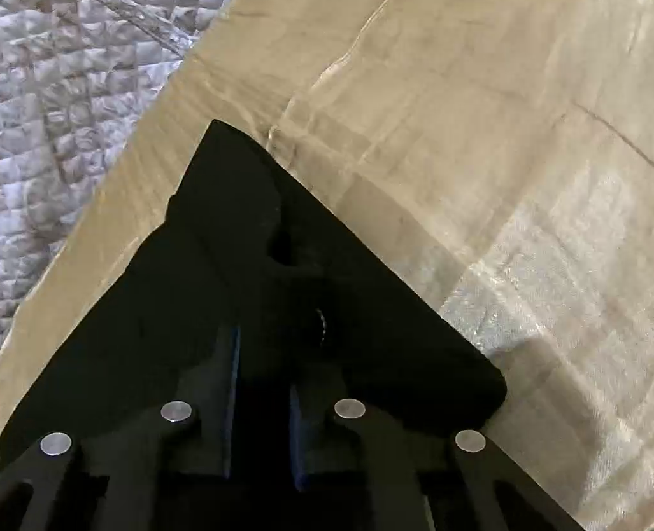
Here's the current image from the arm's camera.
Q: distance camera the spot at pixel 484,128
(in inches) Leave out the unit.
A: 4.4
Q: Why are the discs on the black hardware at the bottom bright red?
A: they're not red, they're silver
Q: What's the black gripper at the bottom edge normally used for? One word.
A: grasping
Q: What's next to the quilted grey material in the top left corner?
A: a shiny, wrinkled tan sheet
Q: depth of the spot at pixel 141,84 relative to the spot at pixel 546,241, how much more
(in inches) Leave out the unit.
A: 12.2
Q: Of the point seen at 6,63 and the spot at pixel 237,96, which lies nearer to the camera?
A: spot at pixel 237,96
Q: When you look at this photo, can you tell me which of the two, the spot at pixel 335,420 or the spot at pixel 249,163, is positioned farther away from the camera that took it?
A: spot at pixel 249,163
